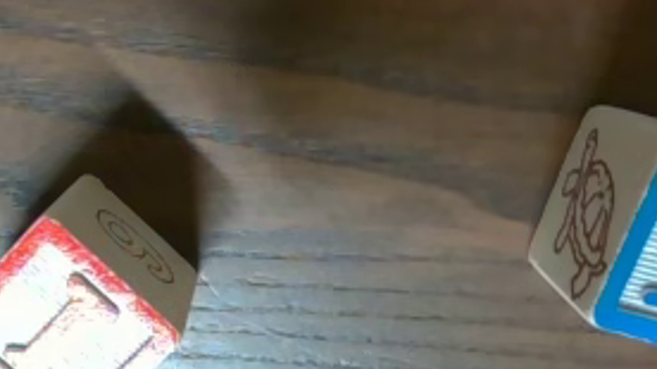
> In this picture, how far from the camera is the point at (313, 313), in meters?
approximately 0.151 m
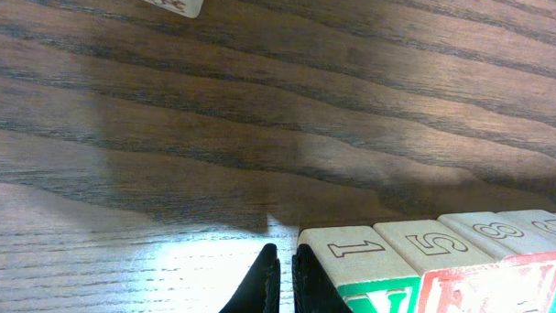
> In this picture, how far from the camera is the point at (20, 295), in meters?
approximately 0.092 m
